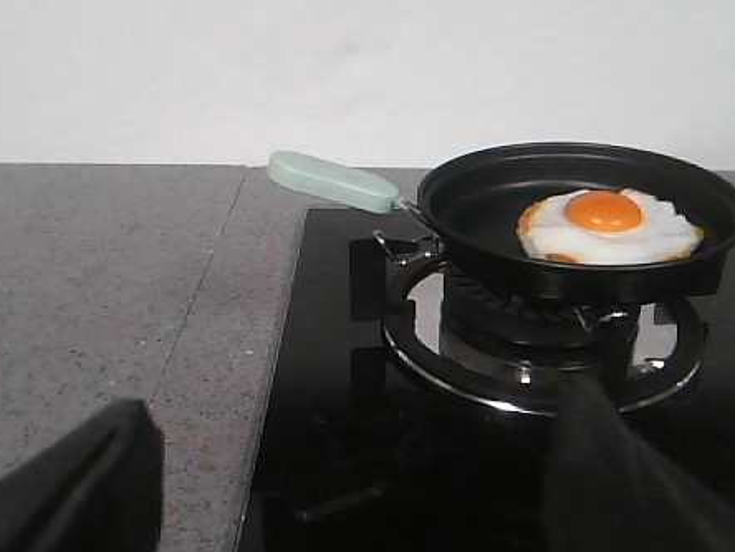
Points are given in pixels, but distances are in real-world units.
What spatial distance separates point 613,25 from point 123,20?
396 millimetres

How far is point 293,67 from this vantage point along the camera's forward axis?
2.232 feet

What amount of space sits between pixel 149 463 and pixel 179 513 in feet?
0.855

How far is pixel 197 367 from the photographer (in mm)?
447

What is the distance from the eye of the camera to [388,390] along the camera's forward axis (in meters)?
0.423

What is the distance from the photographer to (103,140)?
28.14 inches

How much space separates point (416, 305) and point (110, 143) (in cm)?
37.7

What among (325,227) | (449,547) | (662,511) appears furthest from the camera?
(325,227)

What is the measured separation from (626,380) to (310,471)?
167mm

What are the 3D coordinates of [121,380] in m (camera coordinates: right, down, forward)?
(-0.131, 0.056, 0.436)

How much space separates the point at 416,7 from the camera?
65.5cm

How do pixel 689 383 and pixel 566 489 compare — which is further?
pixel 689 383

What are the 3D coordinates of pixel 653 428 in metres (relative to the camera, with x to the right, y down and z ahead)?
(0.138, 0.074, 0.393)

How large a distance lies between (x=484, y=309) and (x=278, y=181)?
13.0cm

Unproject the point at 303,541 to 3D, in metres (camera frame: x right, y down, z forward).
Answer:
(-0.026, 0.108, 0.331)

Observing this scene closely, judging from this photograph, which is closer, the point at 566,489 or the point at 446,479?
the point at 566,489

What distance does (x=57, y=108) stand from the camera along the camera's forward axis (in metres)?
0.701

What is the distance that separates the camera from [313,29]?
66.5 centimetres

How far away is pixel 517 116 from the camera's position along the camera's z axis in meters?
0.698

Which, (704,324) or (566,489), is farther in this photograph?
(704,324)

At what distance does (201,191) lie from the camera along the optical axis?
0.674 meters

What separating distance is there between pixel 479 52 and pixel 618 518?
61.7 cm

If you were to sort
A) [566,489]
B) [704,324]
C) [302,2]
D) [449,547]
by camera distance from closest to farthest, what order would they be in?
1. [566,489]
2. [449,547]
3. [704,324]
4. [302,2]
